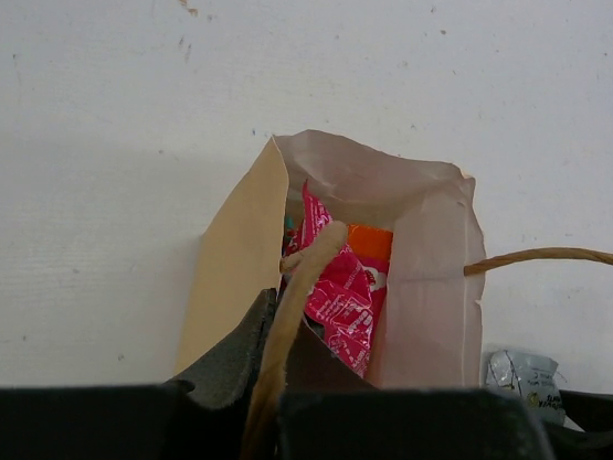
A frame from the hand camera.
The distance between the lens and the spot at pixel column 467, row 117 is 0.44 m.
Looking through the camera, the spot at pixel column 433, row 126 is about 0.43 m away.
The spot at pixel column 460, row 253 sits 0.17 m from the camera.
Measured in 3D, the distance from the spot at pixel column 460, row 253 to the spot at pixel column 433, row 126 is 0.29 m.
